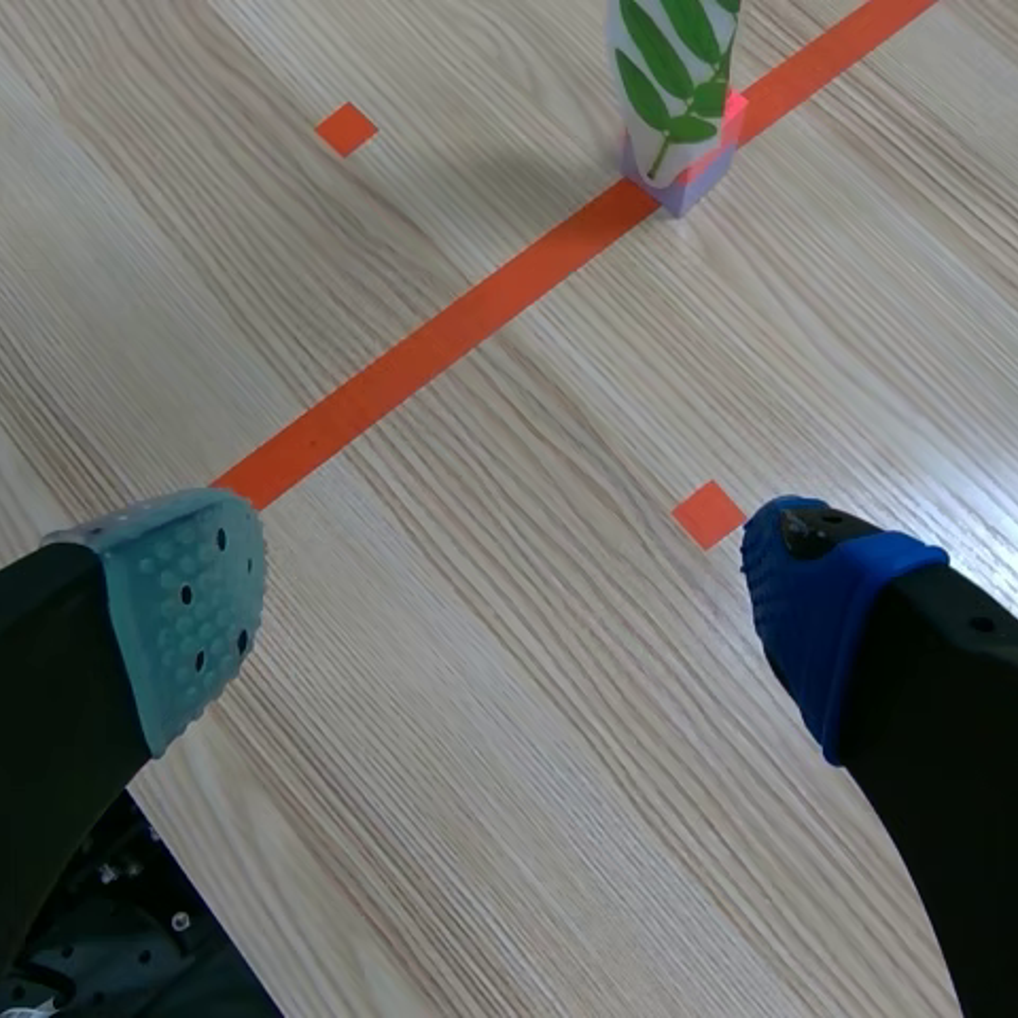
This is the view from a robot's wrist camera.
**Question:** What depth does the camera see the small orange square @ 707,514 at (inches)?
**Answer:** 11.9 in.

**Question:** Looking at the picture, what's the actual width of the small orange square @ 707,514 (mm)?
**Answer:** 20 mm.

